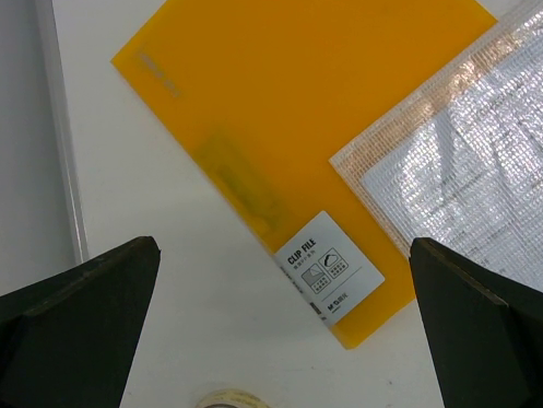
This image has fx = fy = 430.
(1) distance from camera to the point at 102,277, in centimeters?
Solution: Roughly 11.3 cm.
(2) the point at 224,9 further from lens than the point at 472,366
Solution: yes
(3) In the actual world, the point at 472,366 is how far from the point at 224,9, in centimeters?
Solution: approx 34.0 cm
